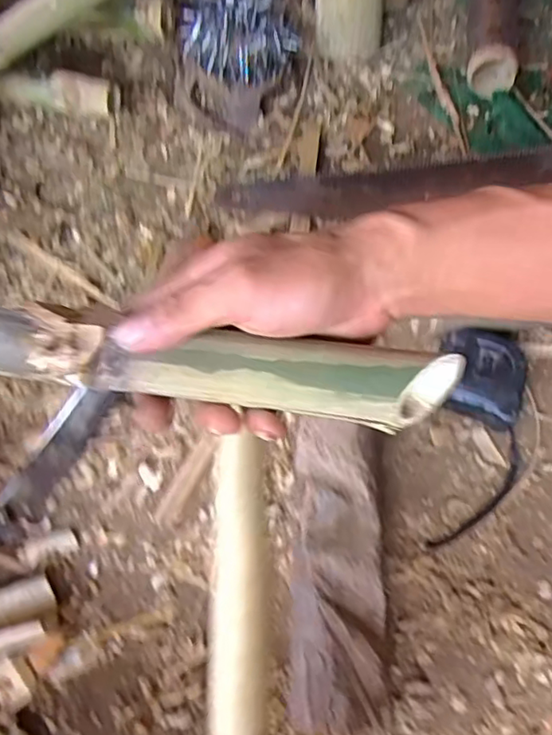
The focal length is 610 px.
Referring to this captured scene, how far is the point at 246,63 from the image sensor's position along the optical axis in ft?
2.22

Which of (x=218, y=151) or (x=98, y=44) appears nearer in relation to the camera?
(x=218, y=151)

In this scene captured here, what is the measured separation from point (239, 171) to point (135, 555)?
0.43m

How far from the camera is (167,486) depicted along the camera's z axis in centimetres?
53.6

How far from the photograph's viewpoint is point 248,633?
1.175 feet

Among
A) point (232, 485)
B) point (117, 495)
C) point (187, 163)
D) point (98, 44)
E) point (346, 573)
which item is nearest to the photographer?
point (232, 485)

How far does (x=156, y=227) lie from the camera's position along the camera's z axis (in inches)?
26.77

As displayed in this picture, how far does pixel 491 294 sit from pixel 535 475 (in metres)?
0.30

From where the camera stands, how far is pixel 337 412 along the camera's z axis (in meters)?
0.28

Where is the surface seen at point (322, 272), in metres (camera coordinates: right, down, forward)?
(0.020, -0.039, 0.261)

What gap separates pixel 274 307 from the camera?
26.3cm

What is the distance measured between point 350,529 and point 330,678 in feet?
0.35

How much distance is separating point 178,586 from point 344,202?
40.3 cm

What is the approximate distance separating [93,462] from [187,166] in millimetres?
351

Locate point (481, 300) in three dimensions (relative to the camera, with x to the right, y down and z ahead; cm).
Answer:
(9.7, -3.1, 28.5)

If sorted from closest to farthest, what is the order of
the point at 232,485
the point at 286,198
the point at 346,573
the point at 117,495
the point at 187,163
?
the point at 232,485 → the point at 346,573 → the point at 117,495 → the point at 286,198 → the point at 187,163

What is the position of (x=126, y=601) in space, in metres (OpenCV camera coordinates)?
(-0.122, 0.192, 0.494)

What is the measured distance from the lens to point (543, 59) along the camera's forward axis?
0.75m

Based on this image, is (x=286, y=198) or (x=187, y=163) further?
(x=187, y=163)

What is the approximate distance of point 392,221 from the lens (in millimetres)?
273

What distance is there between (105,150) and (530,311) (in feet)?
1.93

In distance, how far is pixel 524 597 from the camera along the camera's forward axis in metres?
0.47

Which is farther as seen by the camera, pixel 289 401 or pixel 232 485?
pixel 232 485
